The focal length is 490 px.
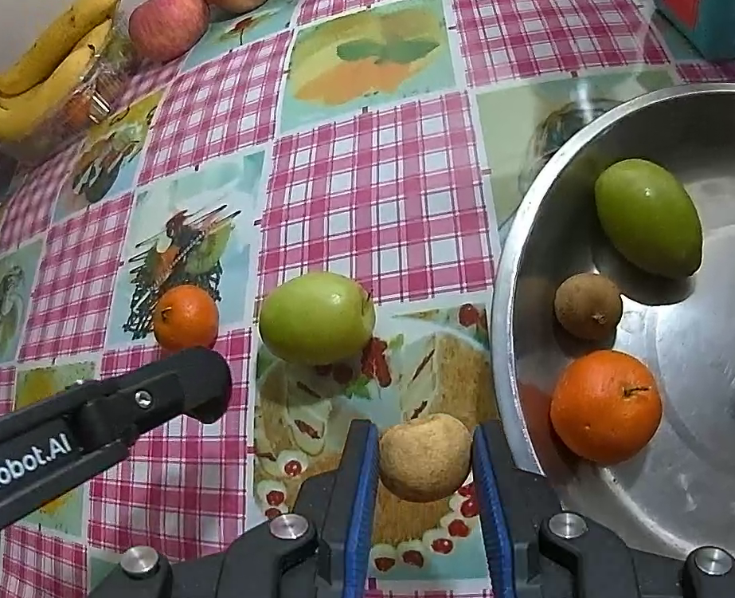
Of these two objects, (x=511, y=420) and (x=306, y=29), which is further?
(x=306, y=29)

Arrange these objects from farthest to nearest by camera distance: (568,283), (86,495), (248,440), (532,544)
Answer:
(86,495) > (248,440) > (568,283) > (532,544)

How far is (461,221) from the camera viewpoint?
8.87 inches

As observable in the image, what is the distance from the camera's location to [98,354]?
28.8 cm

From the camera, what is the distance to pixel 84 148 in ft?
1.33

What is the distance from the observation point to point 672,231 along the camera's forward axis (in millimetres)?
158

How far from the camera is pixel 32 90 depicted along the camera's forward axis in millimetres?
398

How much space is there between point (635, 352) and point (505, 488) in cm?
11.6

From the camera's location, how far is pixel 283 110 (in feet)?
1.00

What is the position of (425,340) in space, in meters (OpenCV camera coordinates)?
(0.025, 0.018, 0.210)

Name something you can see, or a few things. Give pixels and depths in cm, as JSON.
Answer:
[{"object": "small brown fruit", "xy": [424, 457], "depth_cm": 11.9}]

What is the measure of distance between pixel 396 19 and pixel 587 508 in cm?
31.9

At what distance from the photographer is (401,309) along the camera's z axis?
0.720 feet

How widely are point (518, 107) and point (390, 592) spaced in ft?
0.80

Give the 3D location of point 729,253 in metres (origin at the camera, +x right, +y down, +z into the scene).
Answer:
(0.158, -0.021, 0.171)

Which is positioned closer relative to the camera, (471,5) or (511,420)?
(511,420)

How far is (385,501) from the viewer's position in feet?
0.62

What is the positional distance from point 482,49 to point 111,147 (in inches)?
12.50
